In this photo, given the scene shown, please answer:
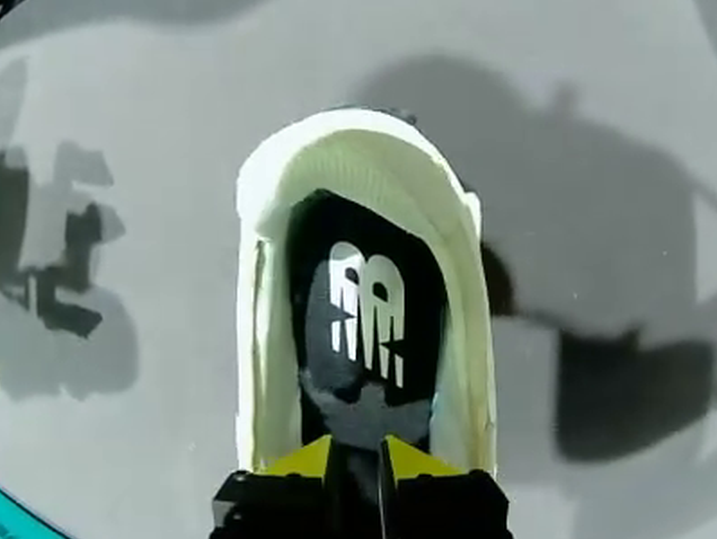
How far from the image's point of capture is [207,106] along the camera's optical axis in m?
0.196

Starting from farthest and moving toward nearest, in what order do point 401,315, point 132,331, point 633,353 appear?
point 132,331 > point 633,353 > point 401,315

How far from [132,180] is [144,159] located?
0.052 feet

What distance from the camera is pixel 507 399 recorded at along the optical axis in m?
0.186

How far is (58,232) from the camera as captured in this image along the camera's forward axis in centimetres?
21.8

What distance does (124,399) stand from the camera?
219mm

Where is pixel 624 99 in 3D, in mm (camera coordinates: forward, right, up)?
(163, 150, 102)

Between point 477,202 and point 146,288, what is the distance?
7.71 inches

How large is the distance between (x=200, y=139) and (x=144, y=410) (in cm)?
17.9

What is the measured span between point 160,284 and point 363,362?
0.136m

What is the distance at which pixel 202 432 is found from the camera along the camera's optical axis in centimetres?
21.2

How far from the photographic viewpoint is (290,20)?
7.31 inches

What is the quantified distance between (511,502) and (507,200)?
0.180m

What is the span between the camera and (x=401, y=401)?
0.151 m

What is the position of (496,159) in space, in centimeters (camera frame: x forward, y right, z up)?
(17.8, 6.9, 5.7)

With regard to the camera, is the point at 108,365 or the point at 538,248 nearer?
the point at 538,248

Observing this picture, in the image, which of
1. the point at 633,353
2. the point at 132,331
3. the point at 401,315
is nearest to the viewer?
the point at 401,315

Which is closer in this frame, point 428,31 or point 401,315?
point 401,315

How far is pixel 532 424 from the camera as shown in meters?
0.185

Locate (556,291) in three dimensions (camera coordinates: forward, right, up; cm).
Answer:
(17.9, 10.2, -1.0)

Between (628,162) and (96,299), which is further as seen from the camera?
(96,299)

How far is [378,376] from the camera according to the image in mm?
152

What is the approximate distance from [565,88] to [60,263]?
0.348 metres
